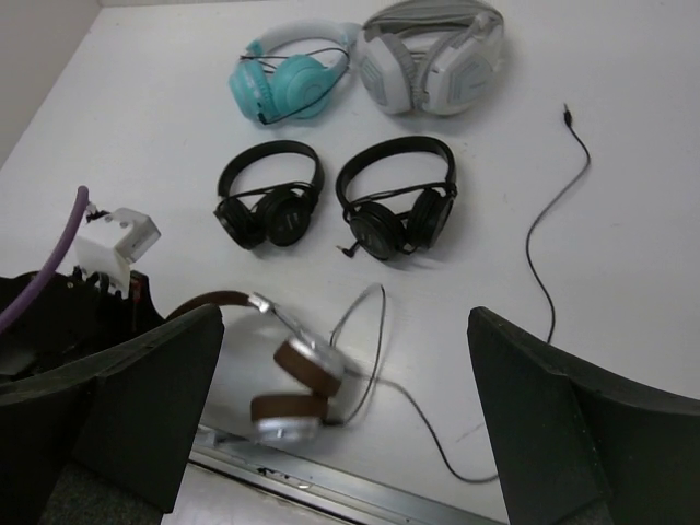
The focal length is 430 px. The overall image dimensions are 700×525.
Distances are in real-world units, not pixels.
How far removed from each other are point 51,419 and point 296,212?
0.465m

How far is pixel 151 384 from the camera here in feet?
0.326

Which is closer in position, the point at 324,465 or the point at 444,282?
the point at 324,465

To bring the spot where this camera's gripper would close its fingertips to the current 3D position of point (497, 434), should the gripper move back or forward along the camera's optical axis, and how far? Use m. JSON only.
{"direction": "back", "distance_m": 0.031}

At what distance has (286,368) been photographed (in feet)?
1.420

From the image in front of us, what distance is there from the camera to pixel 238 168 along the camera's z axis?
24.22 inches

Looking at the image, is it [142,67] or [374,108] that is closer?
[374,108]

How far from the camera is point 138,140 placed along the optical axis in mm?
703

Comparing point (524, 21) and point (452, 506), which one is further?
point (524, 21)

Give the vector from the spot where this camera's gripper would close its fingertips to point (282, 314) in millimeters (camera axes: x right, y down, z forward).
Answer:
(-85, 46, 361)

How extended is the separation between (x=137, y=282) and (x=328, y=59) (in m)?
0.461

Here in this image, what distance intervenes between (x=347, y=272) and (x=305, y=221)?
8.5cm

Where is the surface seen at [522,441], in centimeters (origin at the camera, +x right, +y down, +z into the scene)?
(3.8, 4.3, 10.0)

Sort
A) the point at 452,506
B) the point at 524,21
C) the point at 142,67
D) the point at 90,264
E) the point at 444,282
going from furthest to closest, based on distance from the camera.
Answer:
the point at 142,67 → the point at 524,21 → the point at 444,282 → the point at 452,506 → the point at 90,264

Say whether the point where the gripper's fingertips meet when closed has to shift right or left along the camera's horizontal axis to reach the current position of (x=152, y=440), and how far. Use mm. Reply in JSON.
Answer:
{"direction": "left", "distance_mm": 43}

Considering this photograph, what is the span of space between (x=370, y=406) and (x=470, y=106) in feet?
1.322

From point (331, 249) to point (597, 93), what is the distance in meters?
0.389

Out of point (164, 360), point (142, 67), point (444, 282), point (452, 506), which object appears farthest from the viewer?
point (142, 67)

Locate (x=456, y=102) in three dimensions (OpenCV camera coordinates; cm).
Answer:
(11.8, -19.1, 52.1)

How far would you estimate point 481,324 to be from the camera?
0.134m

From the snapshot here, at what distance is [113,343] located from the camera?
37.3 centimetres

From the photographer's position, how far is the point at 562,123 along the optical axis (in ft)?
1.741

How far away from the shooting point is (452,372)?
44.9 cm

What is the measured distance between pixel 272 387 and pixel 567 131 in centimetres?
46.8

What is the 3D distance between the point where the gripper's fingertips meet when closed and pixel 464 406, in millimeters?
333

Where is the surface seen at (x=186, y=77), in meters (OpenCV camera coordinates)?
(-0.299, -0.315, 0.736)

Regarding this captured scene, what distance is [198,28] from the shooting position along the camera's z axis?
0.781 meters
